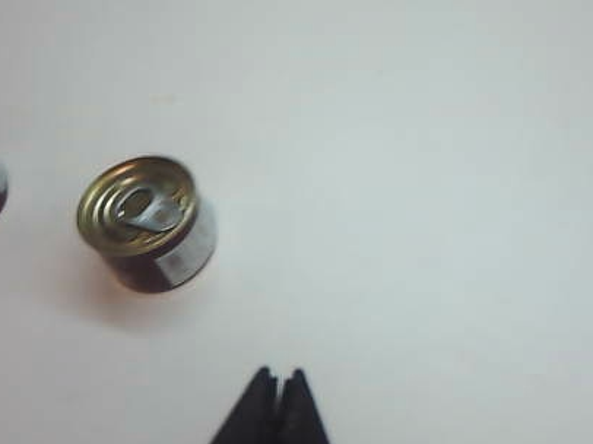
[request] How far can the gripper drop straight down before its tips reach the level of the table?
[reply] The tool tip's height over the table is 6.9in.
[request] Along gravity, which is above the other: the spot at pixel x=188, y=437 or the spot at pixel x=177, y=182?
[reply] The one that's higher is the spot at pixel x=177, y=182.
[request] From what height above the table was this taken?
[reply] The camera is 10.6in above the table.
